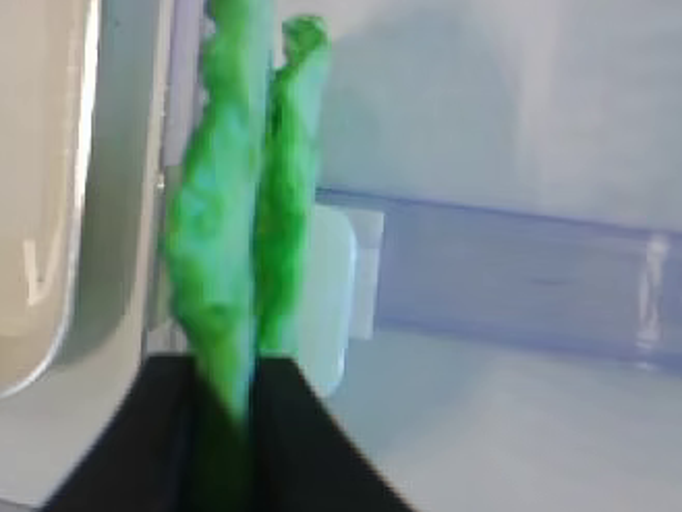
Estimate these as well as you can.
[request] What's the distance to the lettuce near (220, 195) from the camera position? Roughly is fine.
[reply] Close to 12 centimetres.
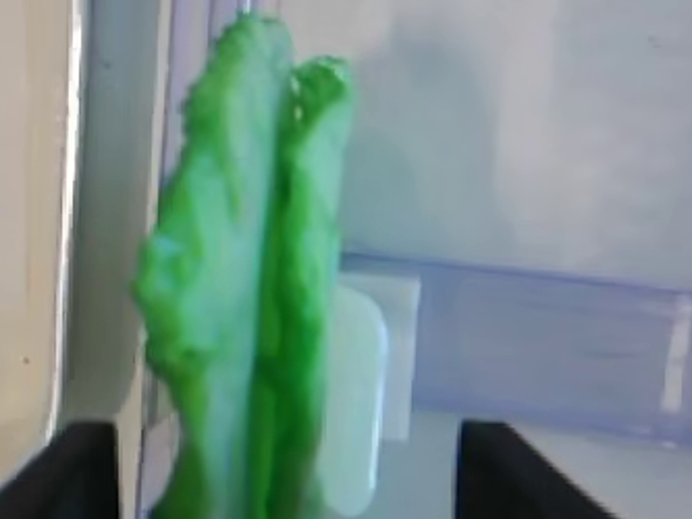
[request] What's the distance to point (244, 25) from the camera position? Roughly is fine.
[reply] Close to 13 centimetres.
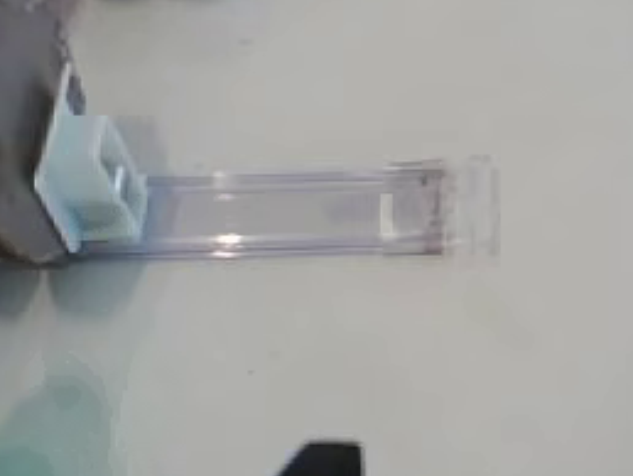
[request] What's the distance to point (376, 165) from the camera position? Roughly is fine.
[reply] Close to 42 centimetres.
